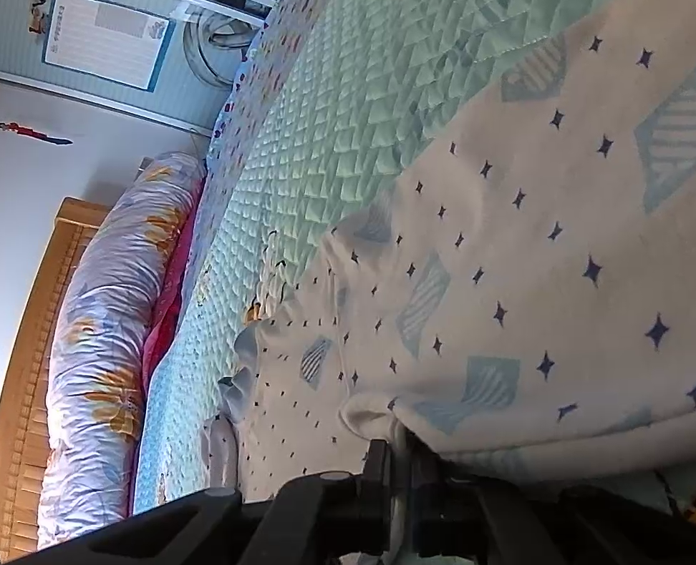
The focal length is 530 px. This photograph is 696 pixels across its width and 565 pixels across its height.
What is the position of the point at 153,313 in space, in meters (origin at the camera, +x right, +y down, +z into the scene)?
(-0.531, 0.076, 1.392)

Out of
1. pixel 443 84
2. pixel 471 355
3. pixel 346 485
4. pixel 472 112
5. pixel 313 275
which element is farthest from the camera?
pixel 313 275

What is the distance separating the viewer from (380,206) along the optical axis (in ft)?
0.74

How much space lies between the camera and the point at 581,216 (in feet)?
0.37

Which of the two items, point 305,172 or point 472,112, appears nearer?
point 472,112

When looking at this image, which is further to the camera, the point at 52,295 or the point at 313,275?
the point at 52,295

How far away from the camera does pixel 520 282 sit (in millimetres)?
126

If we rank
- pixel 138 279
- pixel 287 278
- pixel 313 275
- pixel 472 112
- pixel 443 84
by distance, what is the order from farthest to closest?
pixel 138 279 > pixel 287 278 > pixel 313 275 > pixel 443 84 > pixel 472 112

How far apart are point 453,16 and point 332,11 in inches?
13.73

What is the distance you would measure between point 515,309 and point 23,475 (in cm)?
169.6

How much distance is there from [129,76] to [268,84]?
1831 millimetres

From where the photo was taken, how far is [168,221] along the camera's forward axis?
1.52m

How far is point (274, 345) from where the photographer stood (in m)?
0.32

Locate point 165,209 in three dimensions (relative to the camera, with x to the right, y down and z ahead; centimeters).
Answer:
(-54.6, -22.4, 153.0)

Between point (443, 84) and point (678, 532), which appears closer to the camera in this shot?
point (678, 532)

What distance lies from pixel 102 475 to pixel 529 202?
3.970 feet

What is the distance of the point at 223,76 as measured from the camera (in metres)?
2.38

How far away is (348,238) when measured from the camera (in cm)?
23.7

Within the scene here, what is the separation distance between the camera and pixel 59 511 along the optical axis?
104.0 centimetres

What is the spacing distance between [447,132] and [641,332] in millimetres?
112

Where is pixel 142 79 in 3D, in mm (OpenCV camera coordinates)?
(-1014, -994, 2350)

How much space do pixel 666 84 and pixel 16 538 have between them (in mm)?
1741

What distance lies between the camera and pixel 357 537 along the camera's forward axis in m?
0.09
